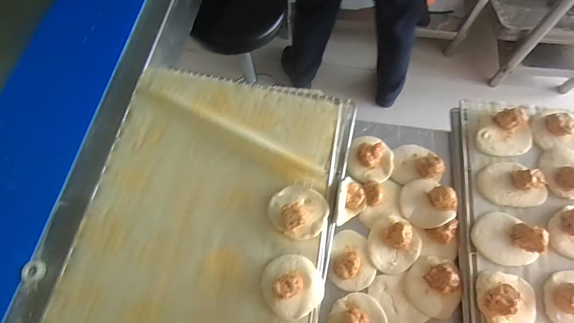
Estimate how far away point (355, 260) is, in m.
0.50
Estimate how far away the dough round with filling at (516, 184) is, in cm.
52.6
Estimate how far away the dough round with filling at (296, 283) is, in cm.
46.2
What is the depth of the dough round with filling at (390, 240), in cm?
52.1
